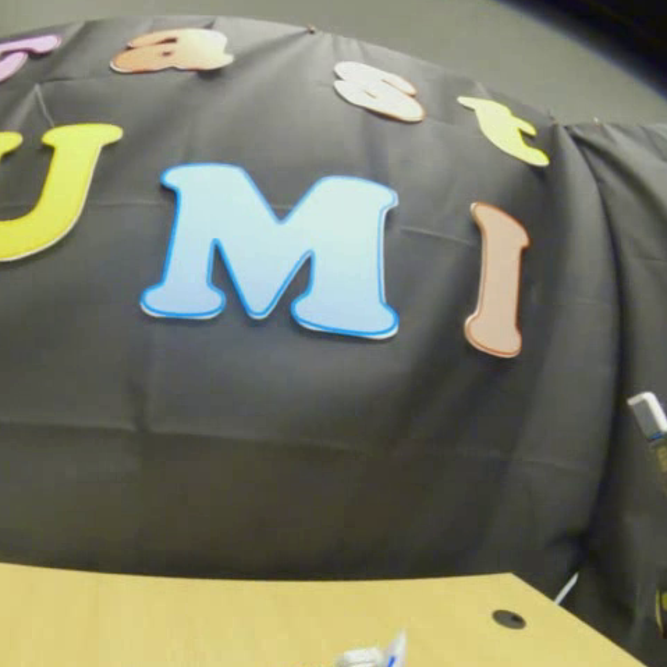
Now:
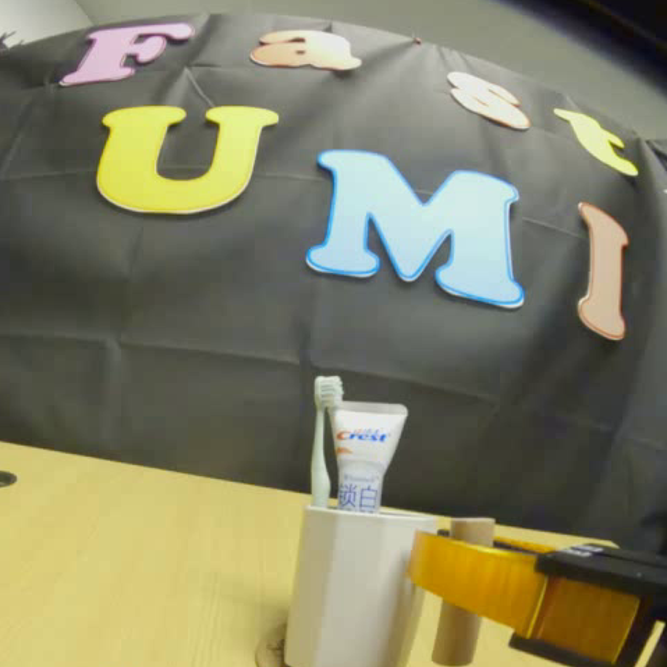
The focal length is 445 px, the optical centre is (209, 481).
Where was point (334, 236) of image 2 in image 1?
[174, 271]
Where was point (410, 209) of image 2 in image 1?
[264, 229]
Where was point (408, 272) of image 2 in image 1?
[259, 307]
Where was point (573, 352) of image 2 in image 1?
[459, 379]
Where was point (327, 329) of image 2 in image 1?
[165, 385]
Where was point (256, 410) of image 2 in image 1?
[92, 487]
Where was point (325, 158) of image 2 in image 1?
[169, 176]
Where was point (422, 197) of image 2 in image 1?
[280, 212]
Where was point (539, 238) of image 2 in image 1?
[420, 250]
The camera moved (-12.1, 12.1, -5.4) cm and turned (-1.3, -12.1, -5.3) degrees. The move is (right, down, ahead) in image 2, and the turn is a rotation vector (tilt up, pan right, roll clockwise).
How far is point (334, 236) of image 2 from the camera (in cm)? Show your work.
In image 1: (174, 271)
Lens distortion: too large to triangulate
Depth by eye ≈ 69.8 cm
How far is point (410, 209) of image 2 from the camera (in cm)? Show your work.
In image 1: (264, 229)
Lens distortion: too large to triangulate
Depth by eye ≈ 64.8 cm
